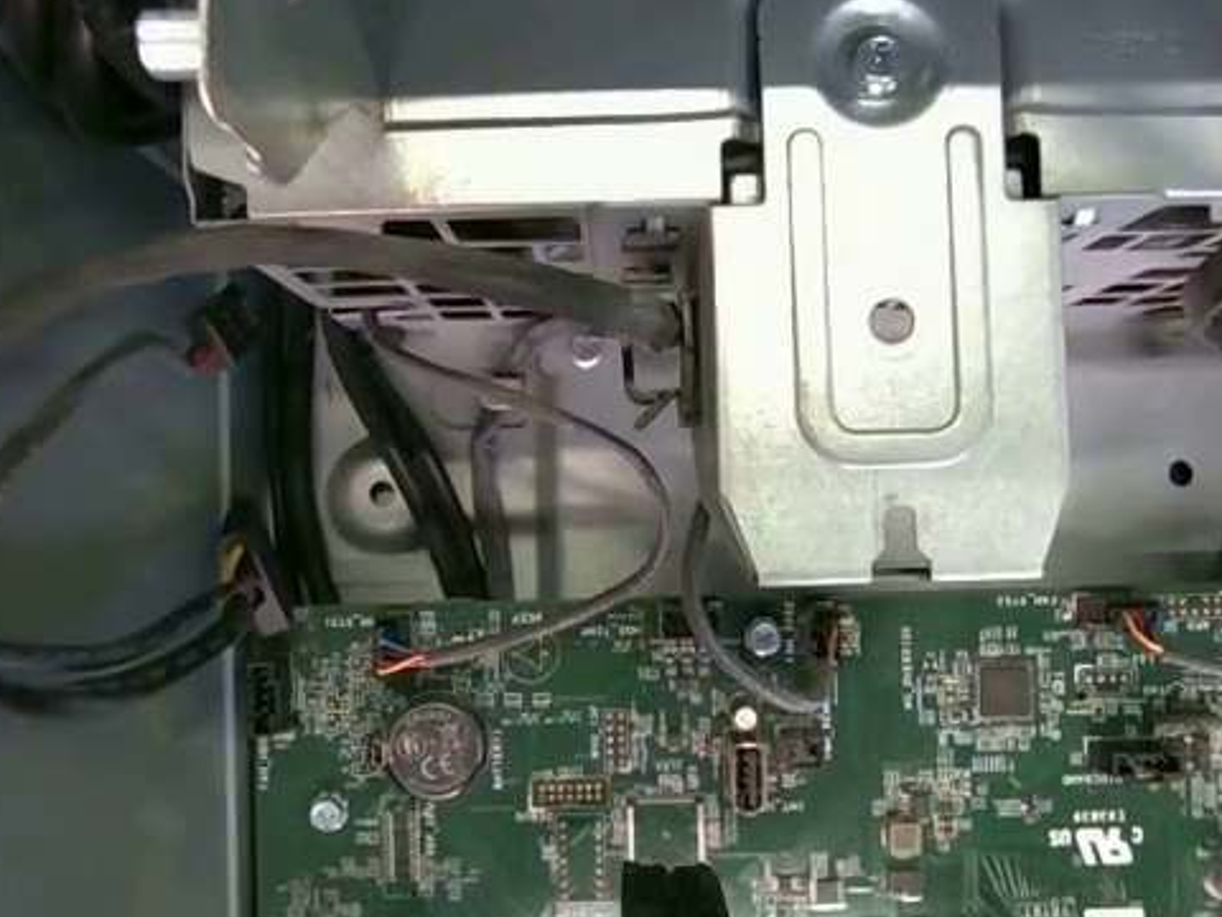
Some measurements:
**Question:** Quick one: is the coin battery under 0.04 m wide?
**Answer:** yep

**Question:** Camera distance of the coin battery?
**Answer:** Roughly 0.21 m from the viewpoint.

